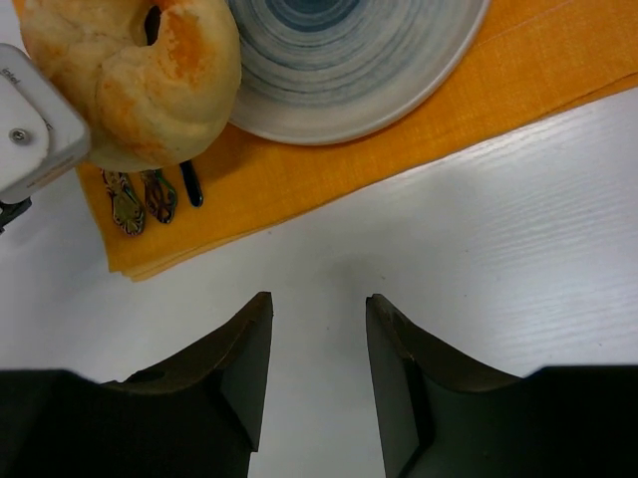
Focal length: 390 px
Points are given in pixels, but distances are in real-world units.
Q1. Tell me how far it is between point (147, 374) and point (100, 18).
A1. 16.5 cm

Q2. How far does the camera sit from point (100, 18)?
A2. 16.6 cm

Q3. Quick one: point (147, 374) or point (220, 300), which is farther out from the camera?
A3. point (220, 300)

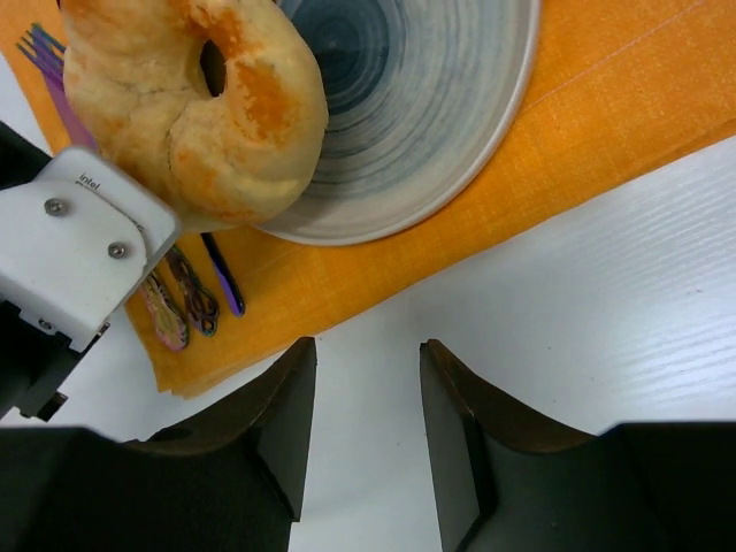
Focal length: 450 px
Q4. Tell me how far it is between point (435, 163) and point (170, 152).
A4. 10.7 cm

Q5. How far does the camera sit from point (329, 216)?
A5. 22.4 cm

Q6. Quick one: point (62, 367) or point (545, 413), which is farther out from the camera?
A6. point (545, 413)

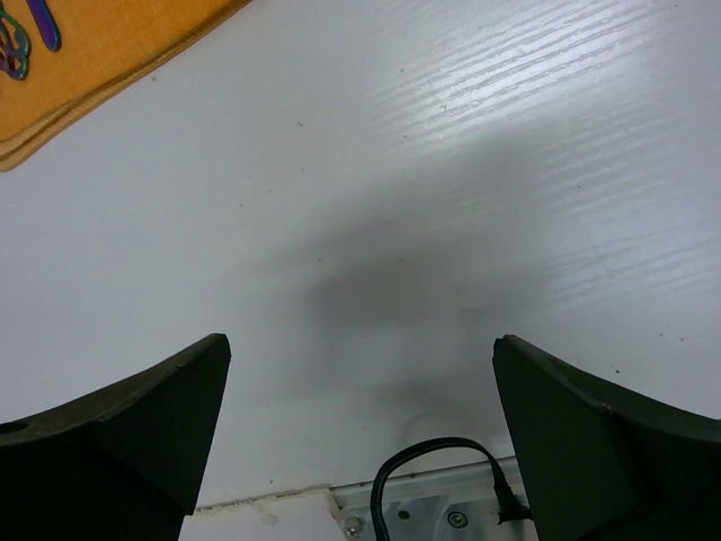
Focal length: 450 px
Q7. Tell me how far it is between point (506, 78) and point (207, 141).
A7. 13.8 cm

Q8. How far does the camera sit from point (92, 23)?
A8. 20.3 cm

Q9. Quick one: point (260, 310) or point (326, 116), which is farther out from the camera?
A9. point (260, 310)

